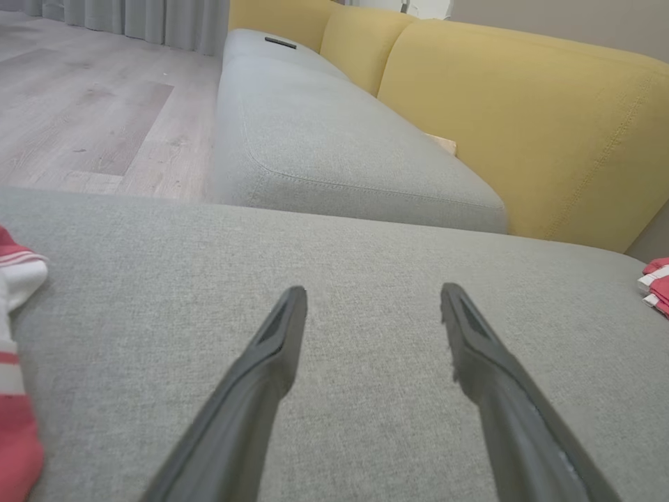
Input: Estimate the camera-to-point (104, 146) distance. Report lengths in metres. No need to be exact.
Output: 1.2
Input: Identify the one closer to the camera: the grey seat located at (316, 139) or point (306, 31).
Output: grey seat located at (316, 139)
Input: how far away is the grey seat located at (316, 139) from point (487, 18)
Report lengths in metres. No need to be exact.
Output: 1.3
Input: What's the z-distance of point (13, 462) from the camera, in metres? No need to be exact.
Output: 0.1
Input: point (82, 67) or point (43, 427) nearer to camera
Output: point (43, 427)
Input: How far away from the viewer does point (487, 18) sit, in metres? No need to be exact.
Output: 1.4
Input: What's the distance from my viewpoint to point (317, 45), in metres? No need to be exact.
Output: 2.5
